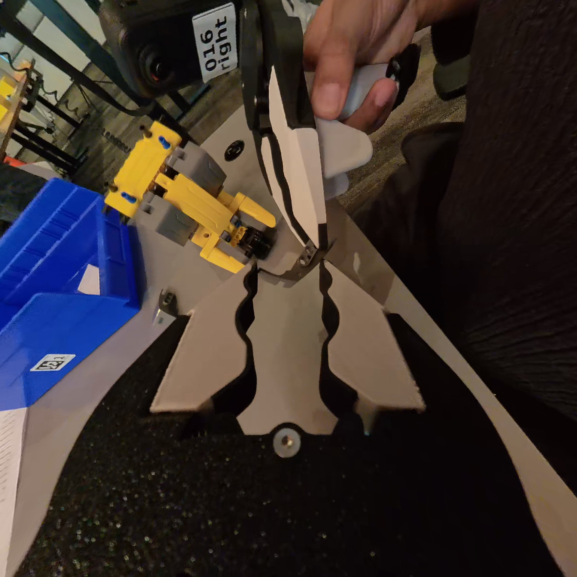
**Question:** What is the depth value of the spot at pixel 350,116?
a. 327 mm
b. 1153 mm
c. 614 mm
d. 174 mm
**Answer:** d. 174 mm

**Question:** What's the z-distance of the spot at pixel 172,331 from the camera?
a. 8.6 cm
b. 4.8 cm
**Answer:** a. 8.6 cm

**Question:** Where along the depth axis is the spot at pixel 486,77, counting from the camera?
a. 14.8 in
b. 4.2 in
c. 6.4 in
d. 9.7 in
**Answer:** b. 4.2 in

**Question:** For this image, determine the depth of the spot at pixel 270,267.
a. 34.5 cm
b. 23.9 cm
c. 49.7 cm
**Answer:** b. 23.9 cm

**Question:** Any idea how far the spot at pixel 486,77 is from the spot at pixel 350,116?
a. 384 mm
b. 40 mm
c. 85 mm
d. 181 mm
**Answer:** c. 85 mm

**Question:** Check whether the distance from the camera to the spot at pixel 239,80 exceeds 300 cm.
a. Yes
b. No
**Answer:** b. No

